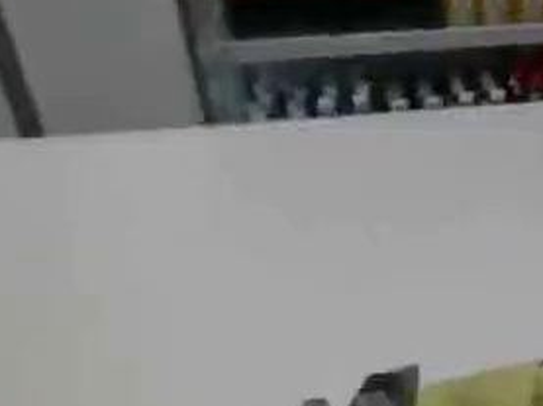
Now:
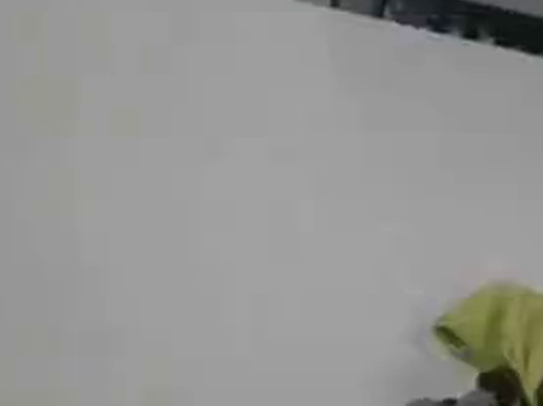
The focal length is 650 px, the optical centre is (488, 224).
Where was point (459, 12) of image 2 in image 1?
[328, 65]
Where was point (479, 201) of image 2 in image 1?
[412, 284]
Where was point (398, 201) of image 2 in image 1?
[342, 312]
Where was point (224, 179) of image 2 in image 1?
[175, 351]
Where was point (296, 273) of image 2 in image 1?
out of view
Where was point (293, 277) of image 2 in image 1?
out of view
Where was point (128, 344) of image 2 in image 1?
out of view
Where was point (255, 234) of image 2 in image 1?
[225, 396]
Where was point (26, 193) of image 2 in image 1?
out of view
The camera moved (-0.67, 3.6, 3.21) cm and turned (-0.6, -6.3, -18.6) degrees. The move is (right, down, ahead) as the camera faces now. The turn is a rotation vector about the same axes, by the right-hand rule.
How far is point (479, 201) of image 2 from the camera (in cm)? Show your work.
Same point in image 1: (412, 284)
Lens distortion: small
Corrected for the turn = (412, 284) rotated by (0.6, 6.3, 18.6) degrees = (469, 261)
Parallax in y = 261 - 201 = 60 px
Pixels from centre = 261 - 224 = 37 px
Depth = (focal length * move down - pixels from centre * move ahead) / parallax = (650 * 3.6 - 37 * 3.21) / 60 = (2340 - 118.77) / 60 = 2221.23 / 60 = 37.0 cm
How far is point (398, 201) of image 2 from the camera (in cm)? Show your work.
Same point in image 1: (342, 312)
Lens distortion: small
Corrected for the turn = (342, 312) rotated by (0.6, 6.3, 18.6) degrees = (396, 265)
Parallax in y = 265 - 201 = 64 px
Pixels from centre = 265 - 224 = 41 px
Depth = (focal length * move down - pixels from centre * move ahead) / parallax = (650 * 3.6 - 41 * 3.21) / 64 = (2340 - 131.61) / 64 = 2208.39 / 64 = 34.5 cm
